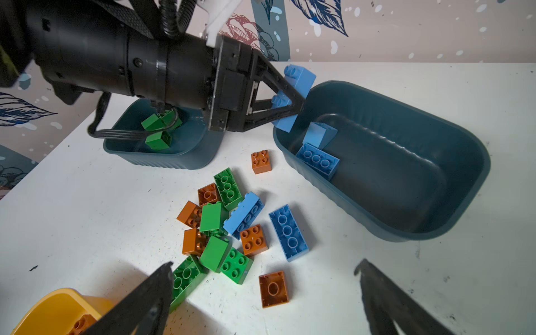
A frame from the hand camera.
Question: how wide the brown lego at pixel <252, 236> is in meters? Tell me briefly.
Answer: Maybe 0.031 m.

